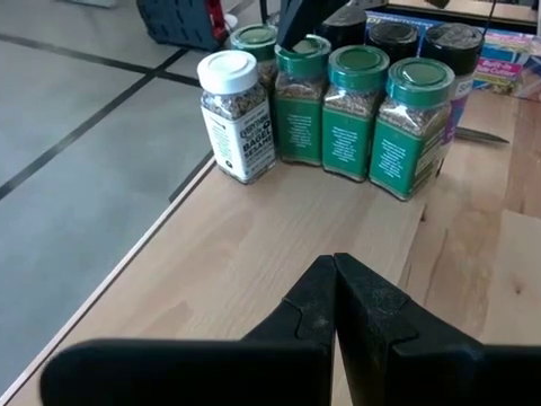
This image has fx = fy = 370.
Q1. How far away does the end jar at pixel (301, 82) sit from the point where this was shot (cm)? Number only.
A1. 28.0

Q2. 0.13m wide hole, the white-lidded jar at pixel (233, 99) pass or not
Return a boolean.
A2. True

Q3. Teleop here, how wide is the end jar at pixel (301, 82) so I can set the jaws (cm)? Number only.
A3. 3.8

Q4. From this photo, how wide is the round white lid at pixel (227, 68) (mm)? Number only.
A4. 44

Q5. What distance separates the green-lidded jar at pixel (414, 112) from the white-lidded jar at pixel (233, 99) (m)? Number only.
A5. 0.131

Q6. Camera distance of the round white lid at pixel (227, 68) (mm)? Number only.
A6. 267

